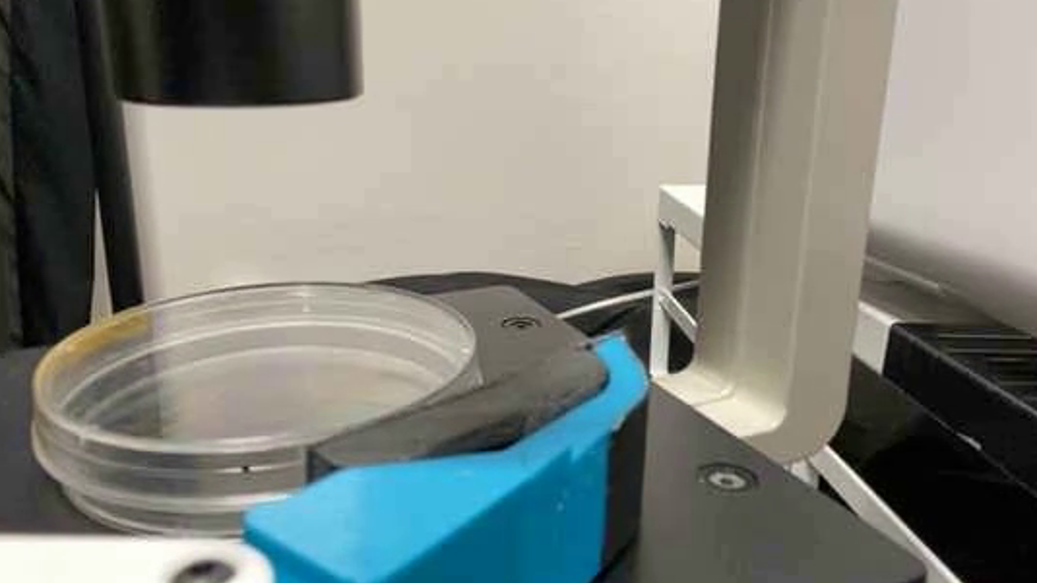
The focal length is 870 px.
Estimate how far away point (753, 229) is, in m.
0.230
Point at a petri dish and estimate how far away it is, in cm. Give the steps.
Pixel: (183, 409)
Opposite edges: (33, 447), (475, 367)
Span in pixels = sqrt((475 - 33)**2 + (447 - 367)**2) = 449 px
Actual span ~ 8.9 cm
Depth = focal length * actual span / span in pixels = 870 * 8.9 / 449 = 17.2 cm
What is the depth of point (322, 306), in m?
0.222
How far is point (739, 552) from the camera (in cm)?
15.8
